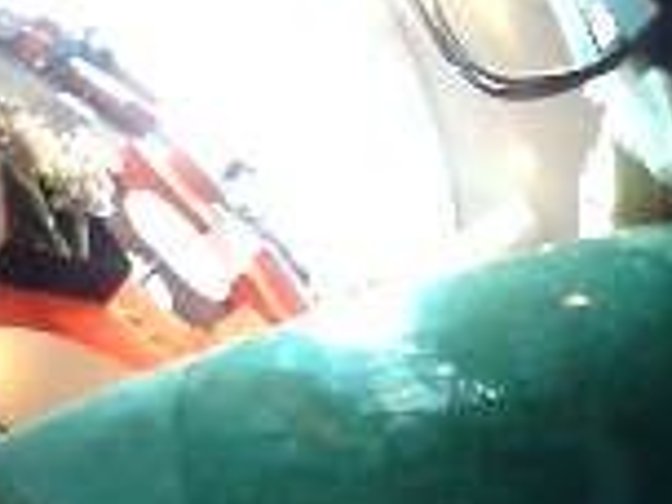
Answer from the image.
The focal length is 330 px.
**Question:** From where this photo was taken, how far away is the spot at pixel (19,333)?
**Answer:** Maybe 37.0 cm.

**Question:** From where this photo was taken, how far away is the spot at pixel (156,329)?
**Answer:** Maybe 128.3 cm.

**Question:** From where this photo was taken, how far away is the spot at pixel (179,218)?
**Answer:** Maybe 248.2 cm.

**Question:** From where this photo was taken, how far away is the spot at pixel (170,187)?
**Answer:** Maybe 312.8 cm.

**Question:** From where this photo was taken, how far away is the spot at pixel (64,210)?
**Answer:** Maybe 80.2 cm.

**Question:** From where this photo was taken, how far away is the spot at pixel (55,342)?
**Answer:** Maybe 42.5 cm.

